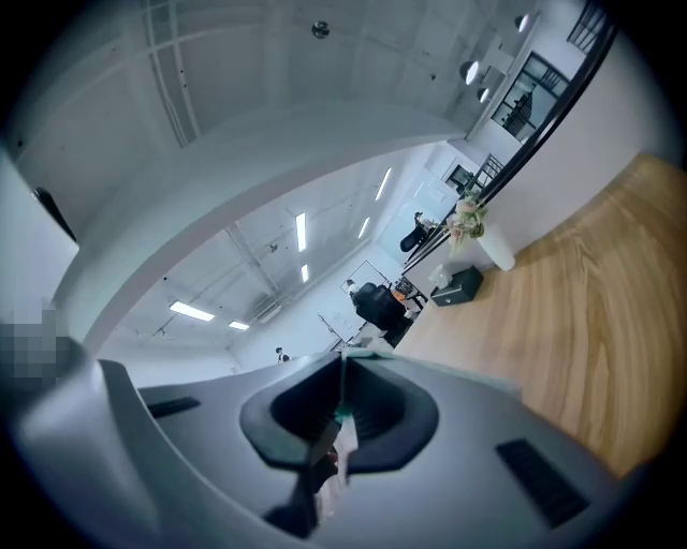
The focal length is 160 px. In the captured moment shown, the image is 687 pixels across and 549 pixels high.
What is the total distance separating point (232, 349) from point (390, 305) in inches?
215.56

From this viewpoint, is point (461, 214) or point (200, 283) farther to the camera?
point (200, 283)

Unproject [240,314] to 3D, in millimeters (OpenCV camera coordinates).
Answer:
(-3255, 1362, 4593)

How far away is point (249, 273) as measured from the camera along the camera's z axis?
12.351 feet

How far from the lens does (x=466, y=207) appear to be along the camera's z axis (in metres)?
0.43

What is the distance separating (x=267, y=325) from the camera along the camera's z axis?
16.048ft

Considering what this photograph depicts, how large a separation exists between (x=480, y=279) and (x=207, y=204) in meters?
1.63

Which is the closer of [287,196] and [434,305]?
[434,305]

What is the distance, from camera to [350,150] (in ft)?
4.71

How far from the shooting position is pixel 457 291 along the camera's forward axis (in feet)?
1.90

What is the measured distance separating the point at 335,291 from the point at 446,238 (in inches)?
189.05

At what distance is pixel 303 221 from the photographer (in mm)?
3006

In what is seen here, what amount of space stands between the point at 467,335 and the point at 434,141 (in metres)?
4.07

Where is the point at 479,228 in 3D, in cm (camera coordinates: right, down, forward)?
(47.1, -15.0, 45.0)

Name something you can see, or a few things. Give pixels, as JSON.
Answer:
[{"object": "pouch", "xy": [344, 433]}]

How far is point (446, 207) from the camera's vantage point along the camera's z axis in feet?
13.38

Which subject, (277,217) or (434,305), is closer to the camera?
(434,305)

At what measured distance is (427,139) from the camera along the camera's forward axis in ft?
7.92
